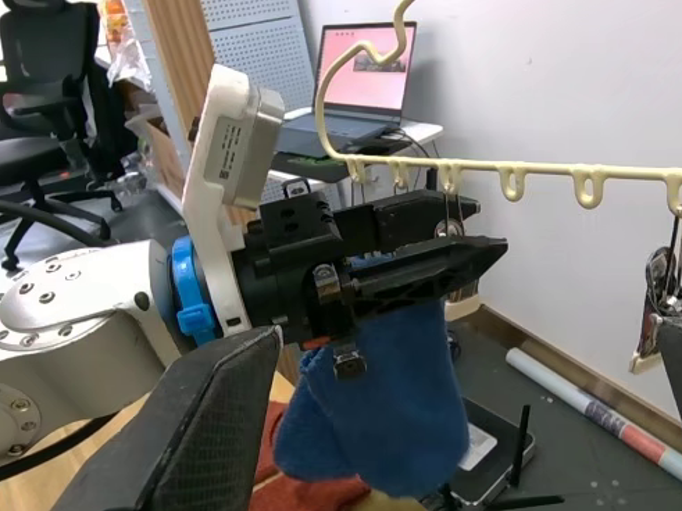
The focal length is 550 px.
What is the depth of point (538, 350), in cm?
136.6
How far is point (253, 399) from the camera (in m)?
0.088
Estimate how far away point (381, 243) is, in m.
0.258
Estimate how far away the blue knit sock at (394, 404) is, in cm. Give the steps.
Actual span ~ 10.4 cm
Opposite edges: (280, 429), (459, 391)
Span in the image = sqrt((459 - 280)**2 + (429 - 391)**2) = 183 px
Distance from the camera = focal length * actual span / span in the image = 550 * 10.4 / 183 = 31.3 cm
